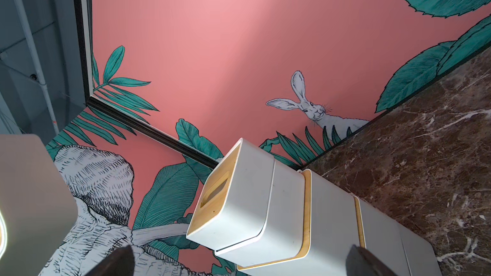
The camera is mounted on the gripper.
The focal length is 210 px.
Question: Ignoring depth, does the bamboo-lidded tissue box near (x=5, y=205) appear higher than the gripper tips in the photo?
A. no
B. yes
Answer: B

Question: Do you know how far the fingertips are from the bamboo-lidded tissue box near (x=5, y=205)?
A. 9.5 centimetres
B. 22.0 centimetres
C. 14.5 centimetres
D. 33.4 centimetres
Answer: C

